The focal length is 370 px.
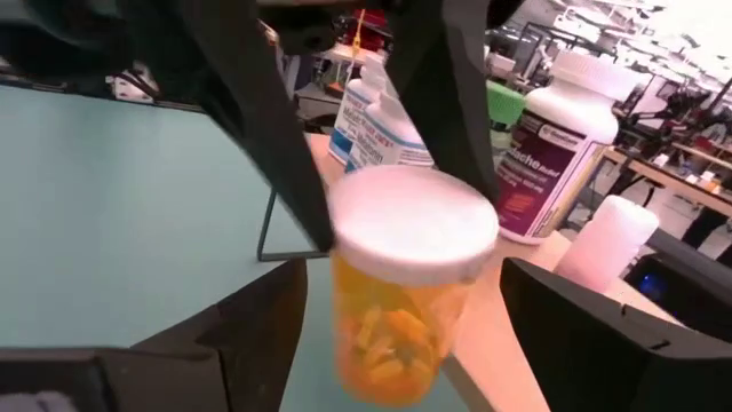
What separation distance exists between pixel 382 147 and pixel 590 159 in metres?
0.143

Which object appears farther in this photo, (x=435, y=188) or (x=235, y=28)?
(x=435, y=188)

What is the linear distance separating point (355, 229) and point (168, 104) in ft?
2.136

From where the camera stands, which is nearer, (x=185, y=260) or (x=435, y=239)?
(x=435, y=239)

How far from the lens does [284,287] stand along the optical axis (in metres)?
0.084

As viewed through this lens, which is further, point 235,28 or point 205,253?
point 205,253

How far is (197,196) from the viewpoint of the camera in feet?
1.461

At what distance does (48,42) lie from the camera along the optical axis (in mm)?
103

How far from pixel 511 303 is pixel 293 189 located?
66 millimetres

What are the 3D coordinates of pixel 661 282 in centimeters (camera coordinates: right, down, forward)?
(157.1, 39.5, 195.6)

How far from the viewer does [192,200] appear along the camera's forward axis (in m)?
0.434

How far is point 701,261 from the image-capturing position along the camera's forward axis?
1.717 meters

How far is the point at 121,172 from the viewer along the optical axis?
0.434 m

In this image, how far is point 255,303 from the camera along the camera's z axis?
7.4 cm

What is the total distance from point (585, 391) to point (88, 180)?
0.486 metres

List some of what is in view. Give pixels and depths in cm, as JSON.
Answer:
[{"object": "orange medicine bottle", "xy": [399, 309], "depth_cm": 9.6}]

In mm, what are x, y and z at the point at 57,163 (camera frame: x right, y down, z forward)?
(-346, -50, 409)

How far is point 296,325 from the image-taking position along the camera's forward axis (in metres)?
0.096
